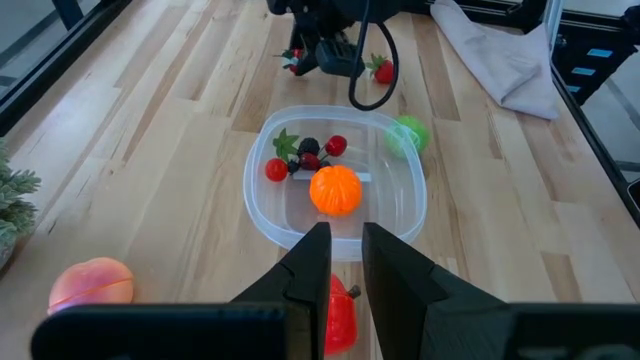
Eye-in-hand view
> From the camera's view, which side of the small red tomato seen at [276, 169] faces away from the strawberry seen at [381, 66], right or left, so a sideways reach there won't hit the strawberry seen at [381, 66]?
Left
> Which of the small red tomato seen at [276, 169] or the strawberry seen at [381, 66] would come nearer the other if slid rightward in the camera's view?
The small red tomato
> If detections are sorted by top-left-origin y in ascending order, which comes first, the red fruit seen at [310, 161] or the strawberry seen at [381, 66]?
The strawberry
